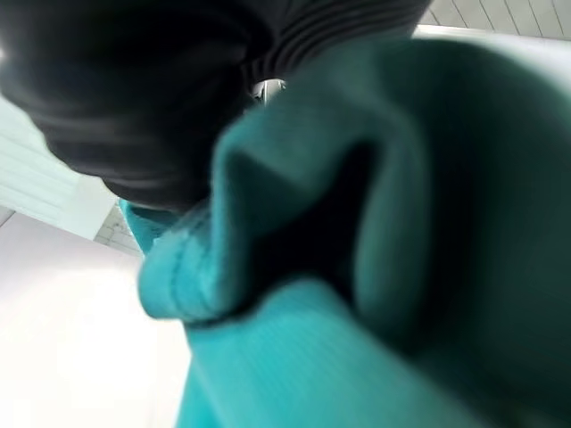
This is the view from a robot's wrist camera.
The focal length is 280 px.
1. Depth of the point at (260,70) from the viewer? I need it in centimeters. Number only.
7.7
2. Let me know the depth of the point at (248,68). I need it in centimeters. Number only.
7.4
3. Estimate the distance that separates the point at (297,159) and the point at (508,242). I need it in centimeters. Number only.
4.2
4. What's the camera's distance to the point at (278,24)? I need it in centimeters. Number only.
6.1
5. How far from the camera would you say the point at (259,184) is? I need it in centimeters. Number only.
4.4
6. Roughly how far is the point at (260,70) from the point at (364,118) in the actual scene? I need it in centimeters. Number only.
4.1
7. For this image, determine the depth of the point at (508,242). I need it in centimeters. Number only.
5.2
